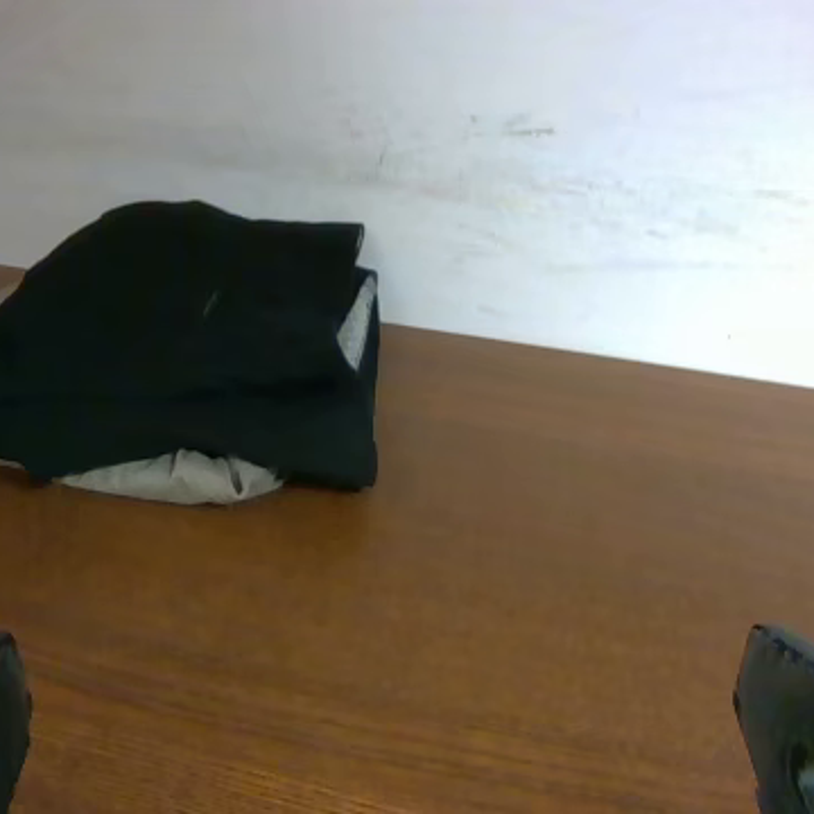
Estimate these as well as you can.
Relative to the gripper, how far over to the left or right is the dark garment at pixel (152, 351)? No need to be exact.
6in to the left.

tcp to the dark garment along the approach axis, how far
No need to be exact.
14in.

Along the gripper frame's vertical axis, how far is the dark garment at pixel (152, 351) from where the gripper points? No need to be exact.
4in down.

